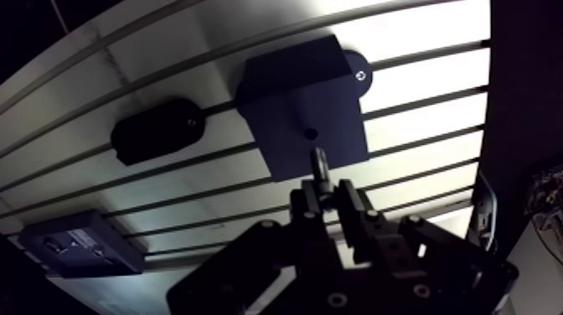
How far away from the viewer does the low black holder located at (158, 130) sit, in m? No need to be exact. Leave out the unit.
0.28
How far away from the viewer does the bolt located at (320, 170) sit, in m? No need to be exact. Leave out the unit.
0.19
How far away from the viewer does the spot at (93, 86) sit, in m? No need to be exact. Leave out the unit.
0.26
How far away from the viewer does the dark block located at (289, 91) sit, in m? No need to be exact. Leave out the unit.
0.19
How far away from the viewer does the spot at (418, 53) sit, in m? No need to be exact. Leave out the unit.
0.25
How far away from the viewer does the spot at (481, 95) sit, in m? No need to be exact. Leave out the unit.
0.27
